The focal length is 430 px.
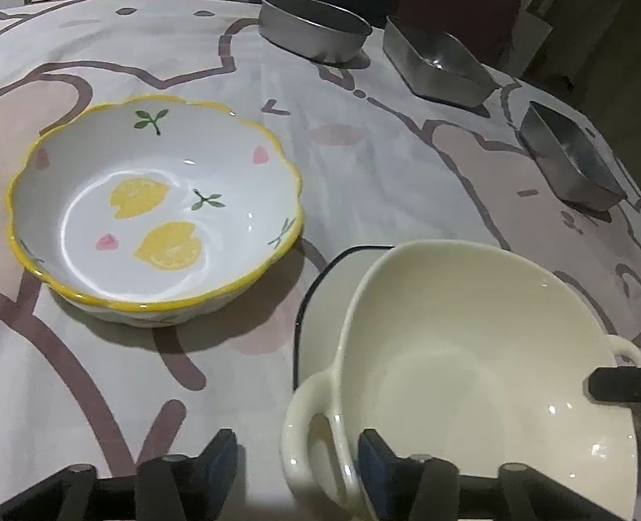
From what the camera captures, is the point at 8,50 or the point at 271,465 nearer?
the point at 271,465

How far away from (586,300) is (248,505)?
314mm

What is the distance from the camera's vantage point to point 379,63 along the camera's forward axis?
451 mm

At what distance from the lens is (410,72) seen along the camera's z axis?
1.373 ft

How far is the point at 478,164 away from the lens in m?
0.38

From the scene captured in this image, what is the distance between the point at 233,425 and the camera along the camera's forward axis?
0.18m

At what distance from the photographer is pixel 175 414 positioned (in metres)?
0.17

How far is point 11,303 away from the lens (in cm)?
17.6

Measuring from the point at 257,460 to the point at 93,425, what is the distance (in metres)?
0.07

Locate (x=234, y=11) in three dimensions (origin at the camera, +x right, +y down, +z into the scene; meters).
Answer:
(-0.092, -0.295, 0.438)

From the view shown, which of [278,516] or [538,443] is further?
[538,443]

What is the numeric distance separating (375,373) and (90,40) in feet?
1.28

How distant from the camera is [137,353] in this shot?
18.4 centimetres

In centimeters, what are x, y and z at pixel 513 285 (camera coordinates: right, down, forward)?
(10.1, 1.0, 21.2)

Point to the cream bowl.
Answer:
(472,381)

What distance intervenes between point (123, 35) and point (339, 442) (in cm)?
41.3

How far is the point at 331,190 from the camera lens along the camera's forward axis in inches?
11.41

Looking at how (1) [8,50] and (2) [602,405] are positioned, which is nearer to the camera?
(2) [602,405]
